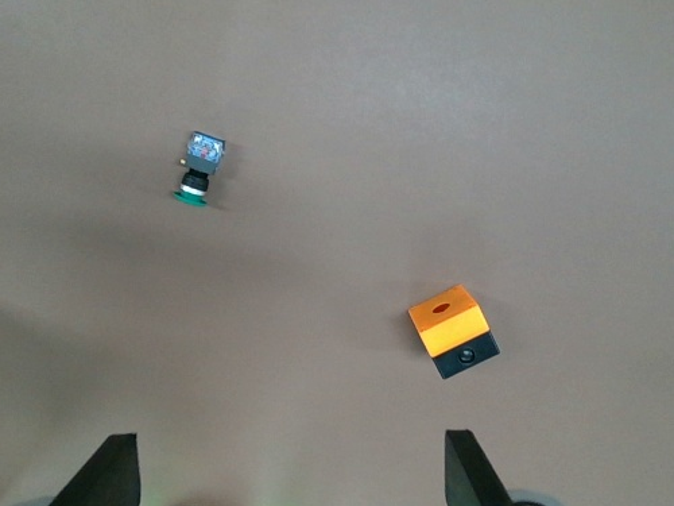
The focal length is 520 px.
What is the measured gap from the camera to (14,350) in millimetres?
638

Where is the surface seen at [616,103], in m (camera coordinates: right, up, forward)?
(0.315, 0.169, 0.589)

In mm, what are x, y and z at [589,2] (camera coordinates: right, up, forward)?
(272, 270, 560)

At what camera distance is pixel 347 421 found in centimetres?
68.1

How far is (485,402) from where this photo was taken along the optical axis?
0.68 meters

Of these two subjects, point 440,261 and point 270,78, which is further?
point 440,261

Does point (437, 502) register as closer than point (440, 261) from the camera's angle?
No

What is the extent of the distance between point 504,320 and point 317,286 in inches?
9.33

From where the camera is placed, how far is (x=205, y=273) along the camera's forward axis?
0.62m

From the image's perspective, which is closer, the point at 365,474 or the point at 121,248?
the point at 121,248

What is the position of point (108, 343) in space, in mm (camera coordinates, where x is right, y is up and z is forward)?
(-284, -112, 640)

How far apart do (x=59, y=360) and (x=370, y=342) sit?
0.39m

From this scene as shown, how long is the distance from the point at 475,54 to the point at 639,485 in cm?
61.8

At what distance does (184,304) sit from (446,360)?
1.040 feet

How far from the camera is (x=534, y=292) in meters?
0.64

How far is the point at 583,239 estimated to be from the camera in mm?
629

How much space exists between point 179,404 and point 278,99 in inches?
15.73

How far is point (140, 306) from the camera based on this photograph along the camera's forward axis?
2.068 feet

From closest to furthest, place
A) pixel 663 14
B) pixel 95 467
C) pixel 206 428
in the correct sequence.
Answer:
pixel 95 467, pixel 663 14, pixel 206 428

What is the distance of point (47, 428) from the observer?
66.7cm

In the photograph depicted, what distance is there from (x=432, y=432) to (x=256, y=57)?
512 millimetres

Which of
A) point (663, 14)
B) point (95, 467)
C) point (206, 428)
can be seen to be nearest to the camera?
point (95, 467)

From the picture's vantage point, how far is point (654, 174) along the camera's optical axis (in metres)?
0.61
